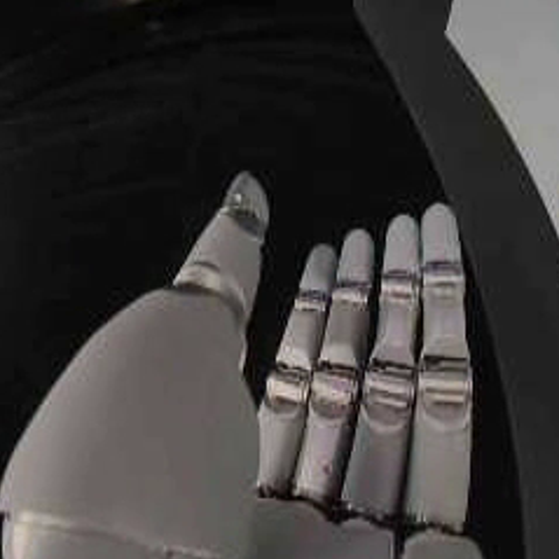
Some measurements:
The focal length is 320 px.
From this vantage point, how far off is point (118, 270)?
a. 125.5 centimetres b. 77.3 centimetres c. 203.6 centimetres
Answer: b
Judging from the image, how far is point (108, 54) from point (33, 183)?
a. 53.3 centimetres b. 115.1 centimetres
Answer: a
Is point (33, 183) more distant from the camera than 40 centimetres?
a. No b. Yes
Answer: b
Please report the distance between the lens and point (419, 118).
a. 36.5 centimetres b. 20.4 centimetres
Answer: a
